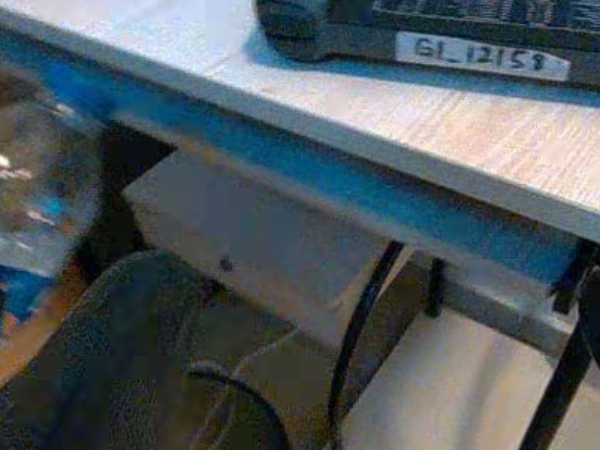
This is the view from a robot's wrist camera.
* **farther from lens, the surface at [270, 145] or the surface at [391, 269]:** The surface at [391, 269].
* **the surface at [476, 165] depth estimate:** 21.5 cm.
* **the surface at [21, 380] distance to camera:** 6.8 cm.
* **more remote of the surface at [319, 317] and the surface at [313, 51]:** The surface at [319, 317].
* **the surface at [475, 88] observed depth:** 24.9 cm.
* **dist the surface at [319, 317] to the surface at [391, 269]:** 11.3 cm.
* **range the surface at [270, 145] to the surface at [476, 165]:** 13.8 cm.
